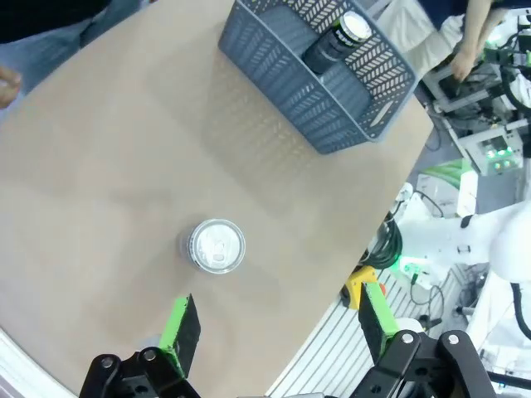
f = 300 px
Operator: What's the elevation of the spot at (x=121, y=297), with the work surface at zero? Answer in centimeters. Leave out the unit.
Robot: 0.0
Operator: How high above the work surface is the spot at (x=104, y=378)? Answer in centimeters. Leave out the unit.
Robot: 28.8
